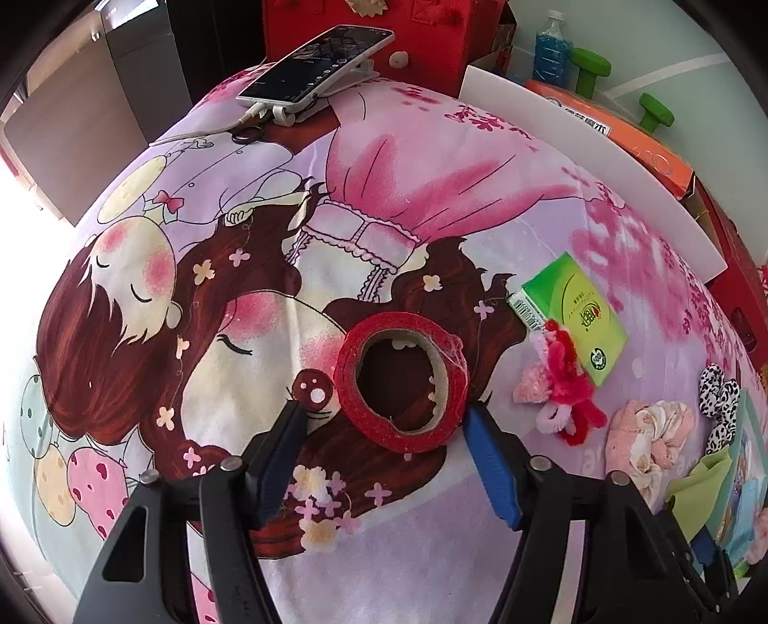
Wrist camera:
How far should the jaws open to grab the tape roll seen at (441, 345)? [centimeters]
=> 5.3cm or so.
